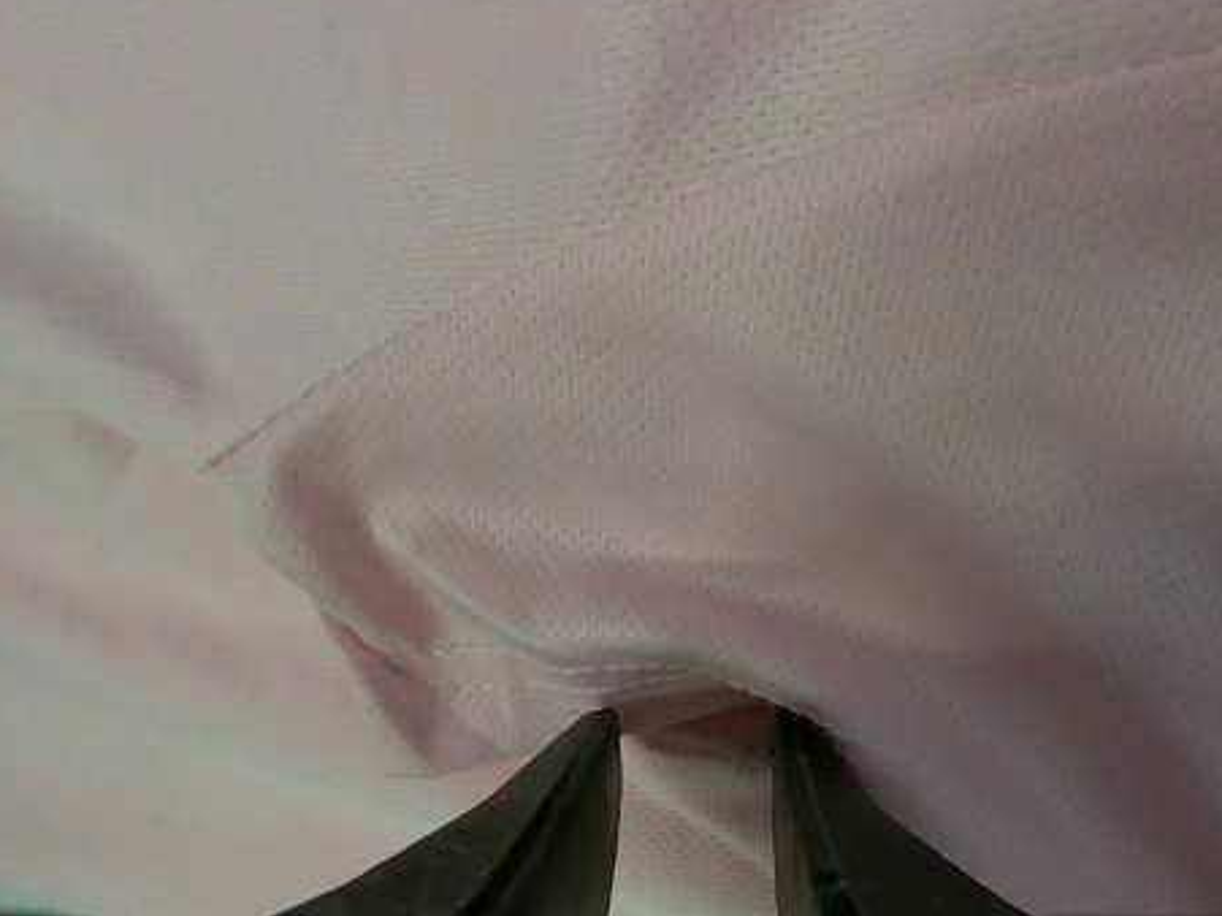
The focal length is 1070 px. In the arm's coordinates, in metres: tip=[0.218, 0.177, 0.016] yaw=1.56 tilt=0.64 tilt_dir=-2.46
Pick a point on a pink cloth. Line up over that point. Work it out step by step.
Pink cloth: pixel (928, 318)
Going straight down, the gripper lands at: (716, 720)
Offset right in the image ≈ 0.028 m
Offset up in the image ≈ 0.058 m
Image right, in the arm's axes = (cos(yaw), sin(yaw)) = (cos(1.56), sin(1.56)) = (0.011, 1.000)
Image up, in the arm's axes = (-sin(yaw), cos(yaw)) = (-1.000, 0.011)
Move = offset right · image right + offset up · image up = 0.028 · (0.011, 1.000) + 0.058 · (-1.000, 0.011) = (-0.058, 0.029) m
New position = tip + move = (0.218, 0.177) + (-0.058, 0.029) = (0.160, 0.206) m
Distance to move = √((-0.058)² + 0.029²) = 0.065 m
Lined up before the move (within 0.02 m)? 0.065 ≥ 0.02, so no
